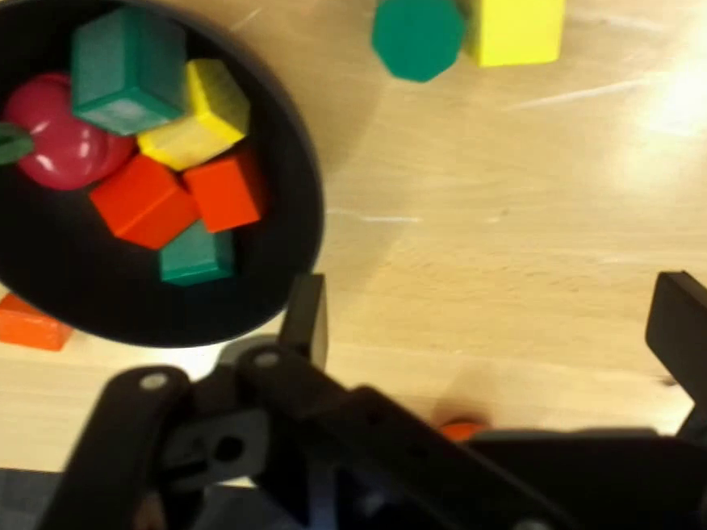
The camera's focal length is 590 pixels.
range to the large green block at 130,74:
0.24 m
the beetroot at 56,139 camera distance:
0.26 m
less depth (the yellow block at 198,119 vs the point at 673,250):
the yellow block at 198,119
lens-to-smaller green block at 195,256 distance:
0.32 m
the point at 252,104–the yellow block at 198,119 distance:
0.04 m
